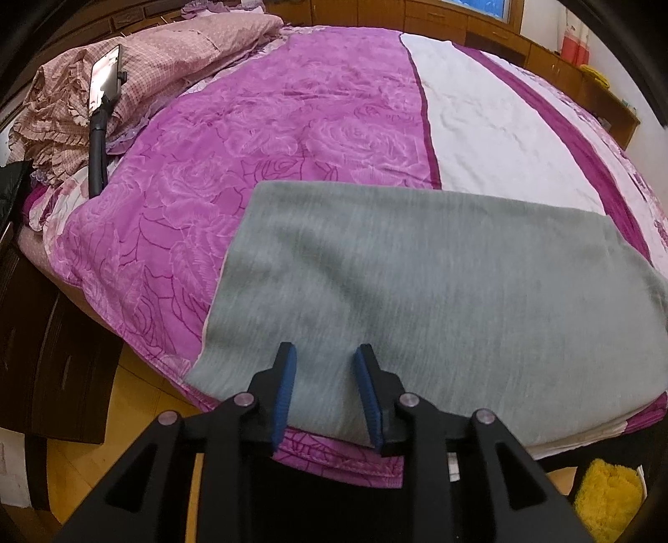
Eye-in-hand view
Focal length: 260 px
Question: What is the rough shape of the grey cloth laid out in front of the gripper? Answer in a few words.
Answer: Roughly rectangular

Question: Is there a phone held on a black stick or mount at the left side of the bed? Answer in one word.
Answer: Yes

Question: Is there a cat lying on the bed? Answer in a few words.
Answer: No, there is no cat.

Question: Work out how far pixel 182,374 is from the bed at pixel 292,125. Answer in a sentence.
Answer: That's roughly 240 millimeters.

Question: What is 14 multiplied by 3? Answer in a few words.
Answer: It is 42.

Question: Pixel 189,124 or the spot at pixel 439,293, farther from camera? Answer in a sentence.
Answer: The more distant is pixel 189,124.

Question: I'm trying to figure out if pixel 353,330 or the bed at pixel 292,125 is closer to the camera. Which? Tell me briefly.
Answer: Closer: pixel 353,330

